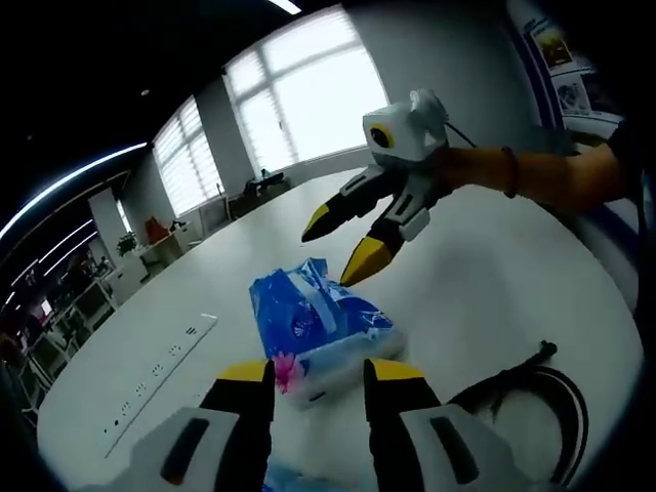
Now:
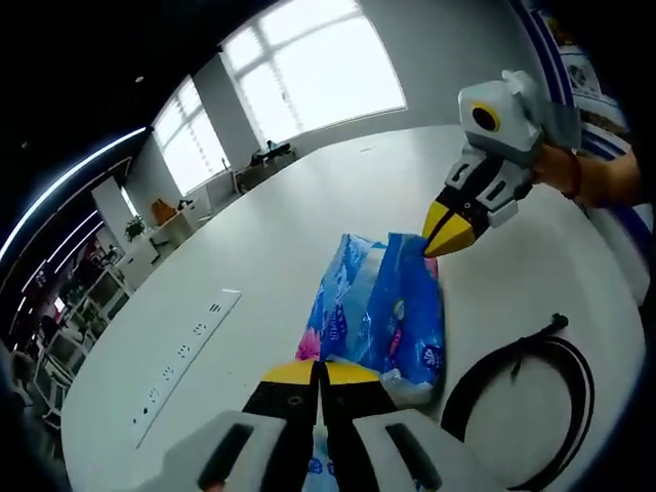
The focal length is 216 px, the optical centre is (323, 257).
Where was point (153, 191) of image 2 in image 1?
[148, 208]
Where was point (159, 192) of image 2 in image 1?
[154, 210]
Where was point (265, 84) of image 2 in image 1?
[264, 111]
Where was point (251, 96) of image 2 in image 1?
[250, 122]
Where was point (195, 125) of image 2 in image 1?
[194, 147]
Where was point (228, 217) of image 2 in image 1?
[215, 243]
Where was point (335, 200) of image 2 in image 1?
hidden
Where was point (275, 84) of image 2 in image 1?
[273, 112]
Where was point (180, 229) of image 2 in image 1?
[171, 250]
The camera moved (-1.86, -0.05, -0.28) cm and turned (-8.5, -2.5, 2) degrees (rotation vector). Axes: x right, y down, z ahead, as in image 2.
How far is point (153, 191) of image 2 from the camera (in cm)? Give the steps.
In image 1: (148, 208)
Lens distortion: too large to triangulate
Depth ≈ 343.9 cm
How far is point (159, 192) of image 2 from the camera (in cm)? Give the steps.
In image 1: (154, 210)
Lens distortion: too large to triangulate
Depth ≈ 340.8 cm
